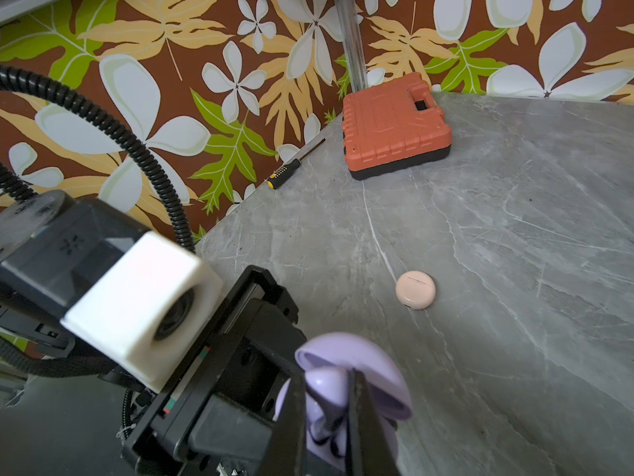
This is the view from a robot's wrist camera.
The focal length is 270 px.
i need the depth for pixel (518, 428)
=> Its depth is about 0.248 m.
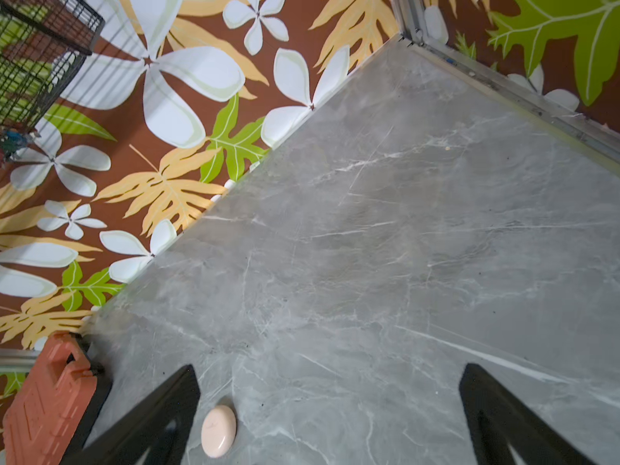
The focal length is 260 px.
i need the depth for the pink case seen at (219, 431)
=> Its depth is about 0.325 m.
